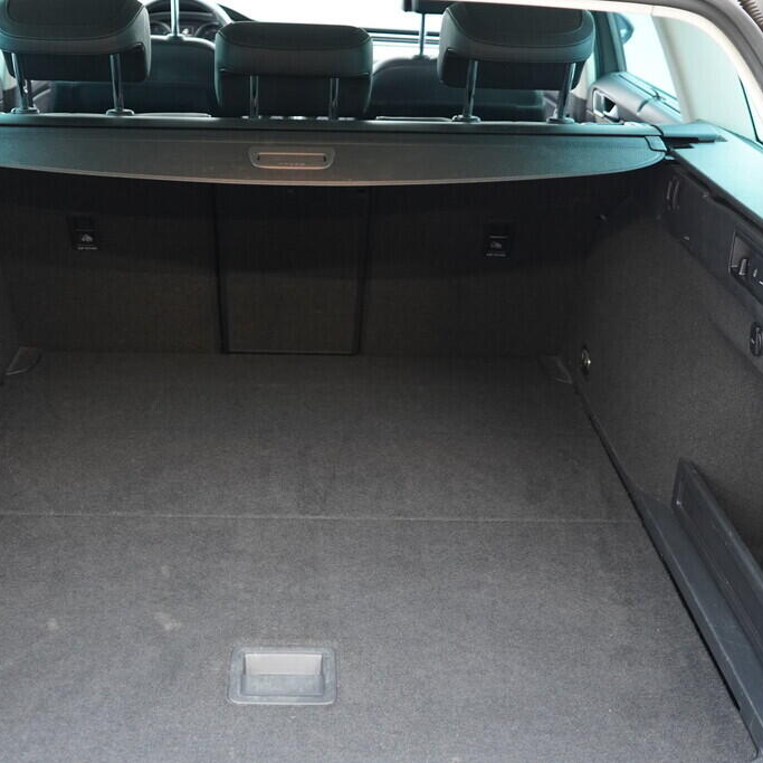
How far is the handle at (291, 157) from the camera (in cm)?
160.7
